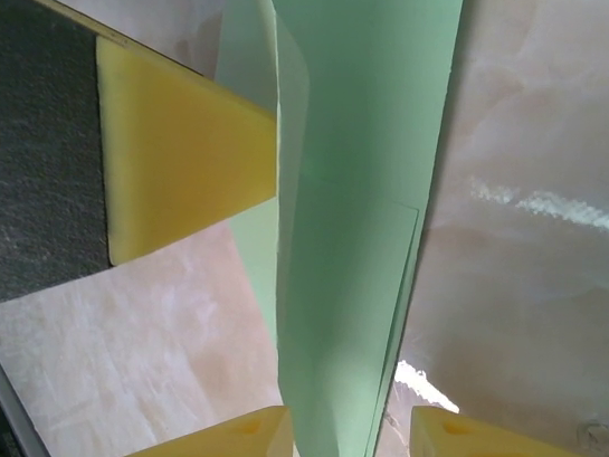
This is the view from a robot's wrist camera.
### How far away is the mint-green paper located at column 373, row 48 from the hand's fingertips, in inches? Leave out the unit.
3.4

